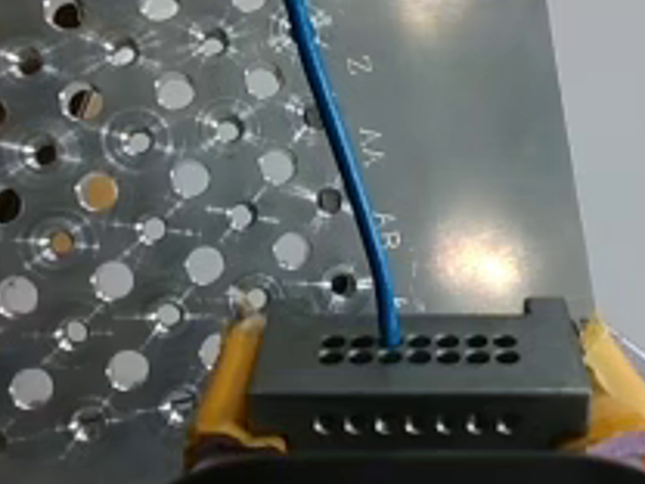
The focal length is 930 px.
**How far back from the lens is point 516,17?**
Maybe 0.225 m.

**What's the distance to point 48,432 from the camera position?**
It's about 0.210 m away.

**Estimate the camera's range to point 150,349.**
About 0.213 m.

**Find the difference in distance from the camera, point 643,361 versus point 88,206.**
By about 0.034 m.

